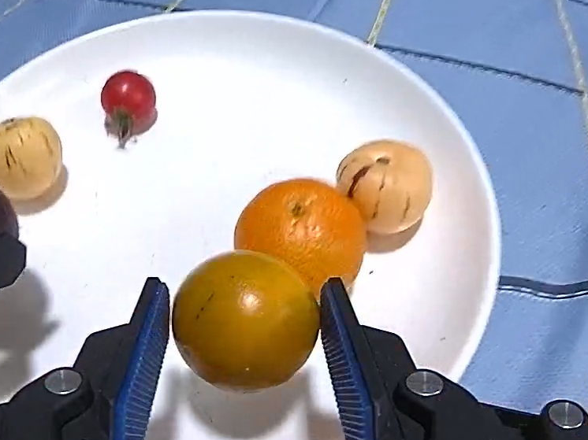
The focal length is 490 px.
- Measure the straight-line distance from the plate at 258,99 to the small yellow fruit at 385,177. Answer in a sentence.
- It comes to 4.0 inches.
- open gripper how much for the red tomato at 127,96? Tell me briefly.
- Something like 1.0 inches.
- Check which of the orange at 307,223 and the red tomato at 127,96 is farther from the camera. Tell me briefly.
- The red tomato.
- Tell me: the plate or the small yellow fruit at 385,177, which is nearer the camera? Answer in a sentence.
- The closer one is the small yellow fruit.
